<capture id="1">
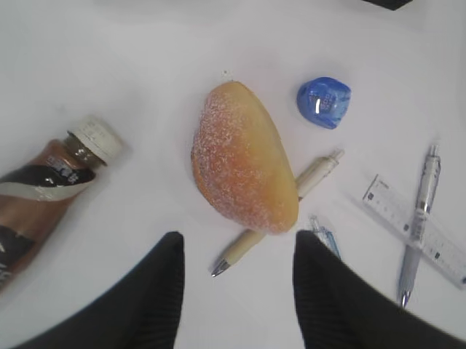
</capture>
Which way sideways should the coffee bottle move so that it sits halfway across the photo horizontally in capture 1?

Right.

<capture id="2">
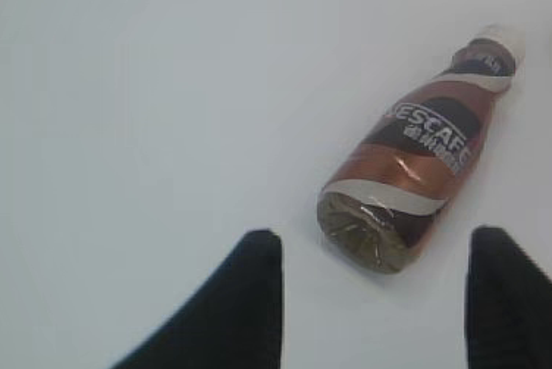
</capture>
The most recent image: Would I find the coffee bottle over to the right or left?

Right.

